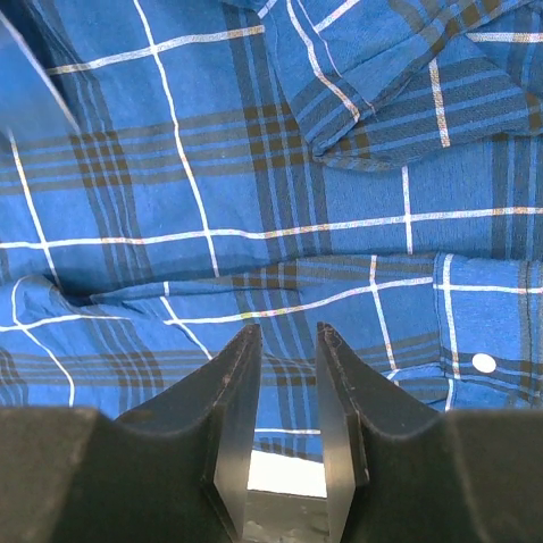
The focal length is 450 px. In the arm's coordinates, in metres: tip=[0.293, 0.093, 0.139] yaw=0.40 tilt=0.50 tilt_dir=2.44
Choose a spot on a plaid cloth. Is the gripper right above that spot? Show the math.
Plaid cloth: at (375, 169)
Spot straight below the gripper: (340, 226)
Offset right in the picture ≈ 0.018 m
Offset up in the picture ≈ 0.035 m
Picture right, in the arm's axes = (cos(yaw), sin(yaw)) = (cos(0.40), sin(0.40)) = (0.921, 0.389)
Picture up, in the arm's axes = (-sin(yaw), cos(yaw)) = (-0.389, 0.921)
Move = offset right × picture right + offset up × picture up = 0.018 × (0.921, 0.389) + 0.035 × (-0.389, 0.921) = (0.003, 0.039) m
New position = tip + move = (0.293, 0.093) + (0.003, 0.039) = (0.296, 0.132) m
Length of the move = √(0.003² + 0.039²) = 0.039 m
Lined up (within 0.02 m)? 0.039 ≥ 0.02, so no
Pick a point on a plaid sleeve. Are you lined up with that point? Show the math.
Plaid sleeve: at (365, 68)
Spot straight below the gripper: (340, 226)
Offset right in the picture ≈ 0.011 m
Offset up in the picture ≈ 0.082 m
Picture right, in the arm's axes = (cos(yaw), sin(yaw)) = (cos(0.40), sin(0.40)) = (0.921, 0.389)
Picture up, in the arm's axes = (-sin(yaw), cos(yaw)) = (-0.389, 0.921)
Move = offset right × picture right + offset up × picture up = 0.011 × (0.921, 0.389) + 0.082 × (-0.389, 0.921) = (-0.022, 0.080) m
New position = tip + move = (0.293, 0.093) + (-0.022, 0.080) = (0.271, 0.173) m
Length of the move = √((-0.022)² + 0.080²) = 0.083 m
Lined up (within 0.02 m)? 0.083 ≥ 0.02, so no
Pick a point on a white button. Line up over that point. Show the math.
White button: at (484, 362)
Spot straight below the gripper: (340, 226)
Offset right in the picture ≈ 0.087 m
Offset up in the picture ≈ -0.069 m
Picture right, in the arm's axes = (cos(yaw), sin(yaw)) = (cos(0.40), sin(0.40)) = (0.921, 0.389)
Picture up, in the arm's axes = (-sin(yaw), cos(yaw)) = (-0.389, 0.921)
Move = offset right × picture right + offset up × picture up = 0.087 × (0.921, 0.389) + (-0.069) × (-0.389, 0.921) = (0.107, -0.030) m
New position = tip + move = (0.293, 0.093) + (0.107, -0.030) = (0.400, 0.063) m
Length of the move = √(0.107² + (-0.030)²) = 0.111 m
Lined up to begin with (within 0.02 m)? 0.111 ≥ 0.02, so no
